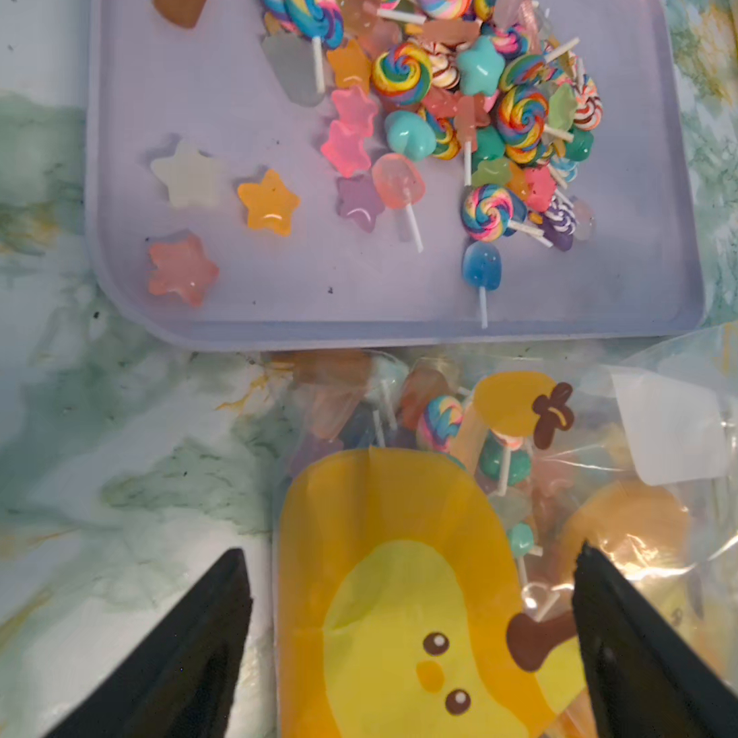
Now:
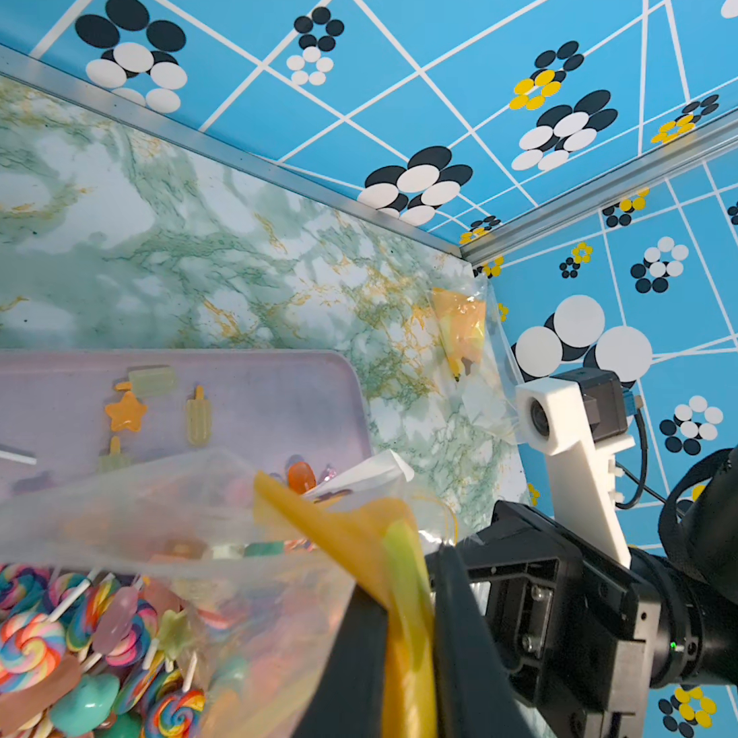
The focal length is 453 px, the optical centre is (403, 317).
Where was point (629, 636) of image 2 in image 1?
out of view
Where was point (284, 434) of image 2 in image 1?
[597, 25]
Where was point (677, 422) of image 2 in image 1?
out of view
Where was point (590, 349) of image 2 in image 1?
out of view
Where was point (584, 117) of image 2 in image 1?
out of view
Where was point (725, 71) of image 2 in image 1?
out of view
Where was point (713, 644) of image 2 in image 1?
out of view
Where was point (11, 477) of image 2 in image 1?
out of view
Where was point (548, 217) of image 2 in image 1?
out of view
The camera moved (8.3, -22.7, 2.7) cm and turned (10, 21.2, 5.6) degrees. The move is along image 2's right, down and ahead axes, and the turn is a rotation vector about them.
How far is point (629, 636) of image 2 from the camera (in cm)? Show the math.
In image 1: out of view, so can't triangulate
Depth by eye: about 18.7 cm
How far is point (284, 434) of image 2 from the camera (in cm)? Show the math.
In image 1: (597, 25)
Lens distortion: small, but non-square pixels can throw off triangulation
Depth by eye: about 35.5 cm
